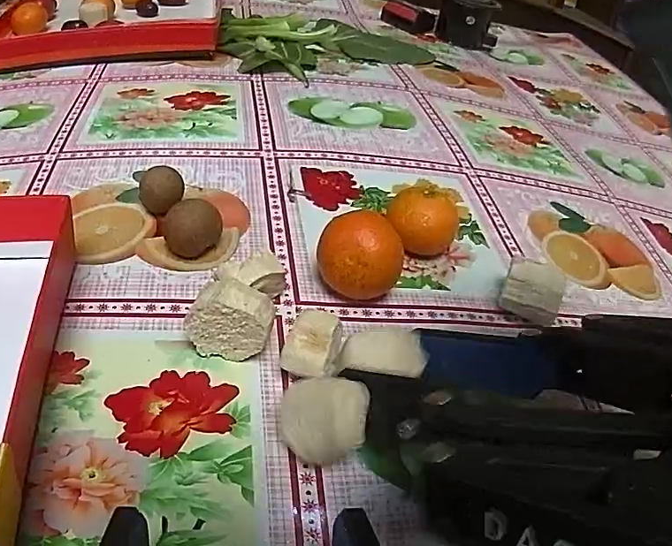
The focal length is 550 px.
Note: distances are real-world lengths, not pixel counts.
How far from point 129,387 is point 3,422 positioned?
0.04m

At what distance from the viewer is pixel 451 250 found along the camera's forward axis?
0.26 m

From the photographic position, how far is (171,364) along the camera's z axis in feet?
0.59

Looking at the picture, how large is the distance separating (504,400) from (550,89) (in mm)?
507

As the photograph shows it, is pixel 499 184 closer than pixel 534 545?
No

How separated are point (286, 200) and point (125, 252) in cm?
8.5

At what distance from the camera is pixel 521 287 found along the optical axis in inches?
8.69

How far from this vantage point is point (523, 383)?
162 millimetres

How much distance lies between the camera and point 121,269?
0.695 feet

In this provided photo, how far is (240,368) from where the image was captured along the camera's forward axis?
184mm

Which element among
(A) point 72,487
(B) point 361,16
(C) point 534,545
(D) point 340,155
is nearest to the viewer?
(C) point 534,545

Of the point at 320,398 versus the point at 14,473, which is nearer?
the point at 14,473

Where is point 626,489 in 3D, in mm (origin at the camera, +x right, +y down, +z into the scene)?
(50, 33, 77)

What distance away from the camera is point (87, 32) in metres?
0.37

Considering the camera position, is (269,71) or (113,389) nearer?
(113,389)

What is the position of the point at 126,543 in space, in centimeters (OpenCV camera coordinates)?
(-4.0, 5.2, 9.0)

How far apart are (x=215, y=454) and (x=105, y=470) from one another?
0.03 m

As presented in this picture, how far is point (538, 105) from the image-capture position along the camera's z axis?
47.5cm

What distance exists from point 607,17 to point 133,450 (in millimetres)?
1749

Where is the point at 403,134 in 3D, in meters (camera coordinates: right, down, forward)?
(0.046, -0.091, 0.349)

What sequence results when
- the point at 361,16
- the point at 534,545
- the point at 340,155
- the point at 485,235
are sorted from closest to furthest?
the point at 534,545 → the point at 485,235 → the point at 340,155 → the point at 361,16

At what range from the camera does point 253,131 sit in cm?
31.9

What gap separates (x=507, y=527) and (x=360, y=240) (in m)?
0.13
